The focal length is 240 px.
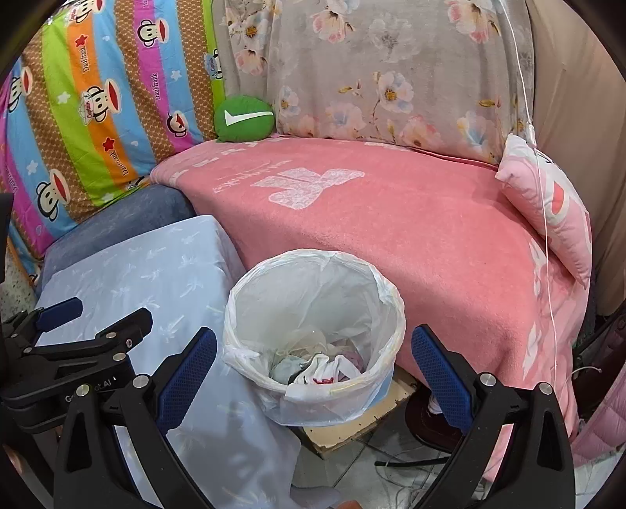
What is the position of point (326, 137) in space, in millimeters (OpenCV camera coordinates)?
(57, -619, 1076)

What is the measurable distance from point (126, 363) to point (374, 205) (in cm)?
49.0

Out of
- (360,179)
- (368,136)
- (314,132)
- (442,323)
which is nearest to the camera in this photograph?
(442,323)

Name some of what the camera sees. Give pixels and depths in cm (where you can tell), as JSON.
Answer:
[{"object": "striped monkey-print quilt", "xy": [98, 98]}, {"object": "floor tiles", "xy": [342, 462], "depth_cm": 68.0}, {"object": "lined bin", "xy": [313, 309], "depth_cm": 47.7}, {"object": "pink pillow", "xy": [548, 208]}, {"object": "grey floral cover", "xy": [391, 71], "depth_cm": 65.9}, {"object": "pink blanket", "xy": [391, 227], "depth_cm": 42.1}]

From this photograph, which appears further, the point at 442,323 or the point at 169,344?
the point at 442,323

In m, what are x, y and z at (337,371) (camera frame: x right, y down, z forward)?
(0.039, 0.188, 0.393)

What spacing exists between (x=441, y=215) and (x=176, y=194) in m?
0.90

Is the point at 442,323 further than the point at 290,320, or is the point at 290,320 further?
the point at 290,320

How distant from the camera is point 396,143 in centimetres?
87.7

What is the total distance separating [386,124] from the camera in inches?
33.17

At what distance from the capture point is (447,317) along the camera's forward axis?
0.31 metres

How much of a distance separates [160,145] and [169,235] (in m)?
0.78

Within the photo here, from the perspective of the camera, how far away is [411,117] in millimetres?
749

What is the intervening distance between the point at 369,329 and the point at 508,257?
292 millimetres

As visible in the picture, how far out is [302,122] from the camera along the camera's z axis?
1.10m

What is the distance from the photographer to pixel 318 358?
0.41 meters

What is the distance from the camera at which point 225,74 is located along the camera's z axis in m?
1.00

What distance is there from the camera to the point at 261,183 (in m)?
0.61
